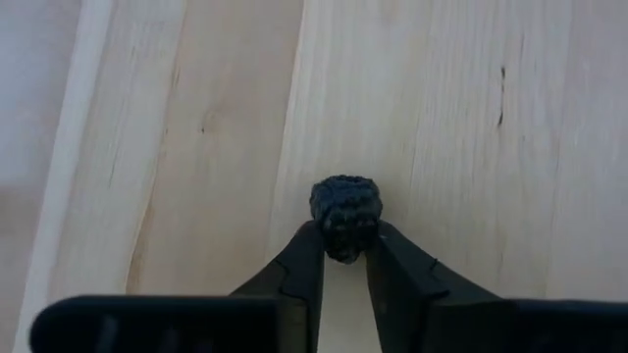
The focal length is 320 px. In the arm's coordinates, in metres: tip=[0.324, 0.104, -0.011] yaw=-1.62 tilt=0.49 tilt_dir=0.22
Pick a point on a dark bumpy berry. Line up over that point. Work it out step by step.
Dark bumpy berry: pixel (345, 208)
Going straight down, the gripper lands at: (346, 234)
Offset right in the image ≈ 0.002 m
Offset up in the image ≈ 0.008 m
Image right, in the arm's axes = (cos(yaw), sin(yaw)) = (cos(-1.62), sin(-1.62)) = (-0.049, -0.999)
Image up, in the arm's axes = (-sin(yaw), cos(yaw)) = (0.999, -0.049)
Move = offset right · image right + offset up · image up = 0.002 · (-0.049, -0.999) + 0.008 · (0.999, -0.049) = (0.008, -0.002) m
Goal = tip + move = (0.324, 0.104) + (0.008, -0.002) = (0.332, 0.102) m
Length of the move = √(0.008² + (-0.002)²) = 0.008 m
Lined up before the move (within 0.02 m)? 0.008 < 0.02, so yes
